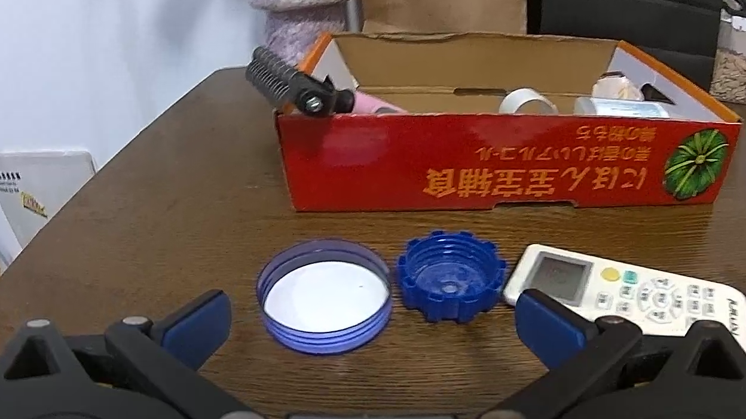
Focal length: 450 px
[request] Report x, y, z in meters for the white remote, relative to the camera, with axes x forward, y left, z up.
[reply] (0.173, -0.137, -0.057)
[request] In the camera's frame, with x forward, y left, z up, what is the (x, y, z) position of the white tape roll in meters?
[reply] (0.337, -0.116, 0.065)
